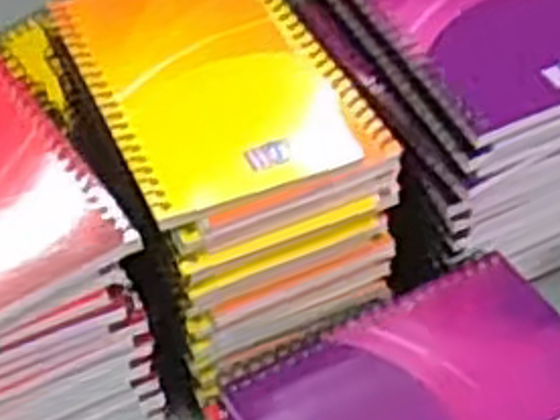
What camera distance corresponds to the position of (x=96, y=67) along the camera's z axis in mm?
493

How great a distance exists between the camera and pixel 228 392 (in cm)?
46.8

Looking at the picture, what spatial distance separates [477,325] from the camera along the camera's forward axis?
1.581 feet

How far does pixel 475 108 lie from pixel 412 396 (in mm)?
114

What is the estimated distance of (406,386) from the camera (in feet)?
1.523

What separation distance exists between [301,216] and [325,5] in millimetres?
120

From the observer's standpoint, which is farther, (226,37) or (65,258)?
(226,37)

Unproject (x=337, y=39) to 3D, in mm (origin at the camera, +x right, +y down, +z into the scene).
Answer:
(25, -73, 533)

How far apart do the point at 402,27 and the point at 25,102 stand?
0.507ft

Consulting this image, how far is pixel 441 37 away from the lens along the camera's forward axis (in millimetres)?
502

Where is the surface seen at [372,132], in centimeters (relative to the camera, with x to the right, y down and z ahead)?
(3.5, -2.9, 46.9)

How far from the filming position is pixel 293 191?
0.460 meters

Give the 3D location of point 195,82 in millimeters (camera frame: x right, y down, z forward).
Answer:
(-33, -50, 486)

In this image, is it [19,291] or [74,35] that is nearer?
[19,291]

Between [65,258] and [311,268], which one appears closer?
[65,258]

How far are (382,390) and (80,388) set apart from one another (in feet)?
0.383

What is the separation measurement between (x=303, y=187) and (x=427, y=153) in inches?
2.37

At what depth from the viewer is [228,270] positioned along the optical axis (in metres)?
0.469

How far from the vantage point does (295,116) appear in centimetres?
47.4

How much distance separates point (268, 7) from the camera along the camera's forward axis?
1.708ft

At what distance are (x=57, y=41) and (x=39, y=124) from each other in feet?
0.133
